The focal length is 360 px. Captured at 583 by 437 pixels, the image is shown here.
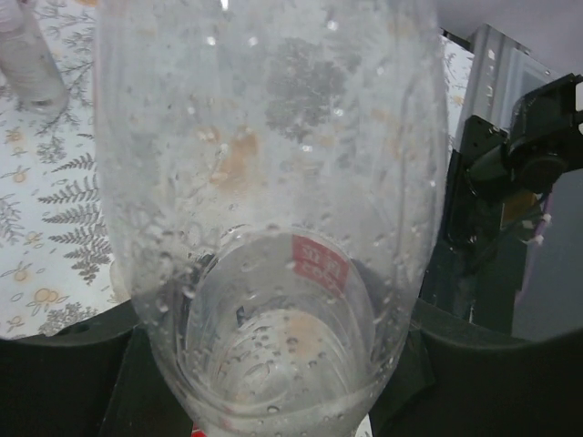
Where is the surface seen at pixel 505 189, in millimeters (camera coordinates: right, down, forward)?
(258, -37, 413)

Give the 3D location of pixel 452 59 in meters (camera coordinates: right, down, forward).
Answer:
(0.246, -0.238, 0.519)

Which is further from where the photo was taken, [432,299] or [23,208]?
[432,299]

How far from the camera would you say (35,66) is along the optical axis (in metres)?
0.285

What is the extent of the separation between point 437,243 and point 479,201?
8.7 centimetres

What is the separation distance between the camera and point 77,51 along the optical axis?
0.365 metres

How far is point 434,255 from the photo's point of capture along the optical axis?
0.404 meters

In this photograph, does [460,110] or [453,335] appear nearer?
[453,335]

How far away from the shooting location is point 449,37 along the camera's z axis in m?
0.554

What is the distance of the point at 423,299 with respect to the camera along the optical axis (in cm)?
38.3

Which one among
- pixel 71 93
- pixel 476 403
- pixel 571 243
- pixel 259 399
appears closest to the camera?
pixel 476 403

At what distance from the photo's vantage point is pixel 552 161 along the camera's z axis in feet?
1.100

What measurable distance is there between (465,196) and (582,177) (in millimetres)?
232

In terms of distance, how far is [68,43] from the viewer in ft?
1.199

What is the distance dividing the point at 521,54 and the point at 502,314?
17.05 inches

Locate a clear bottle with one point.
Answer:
(273, 181)

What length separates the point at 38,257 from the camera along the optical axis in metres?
0.297

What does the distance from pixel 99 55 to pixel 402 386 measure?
391 mm
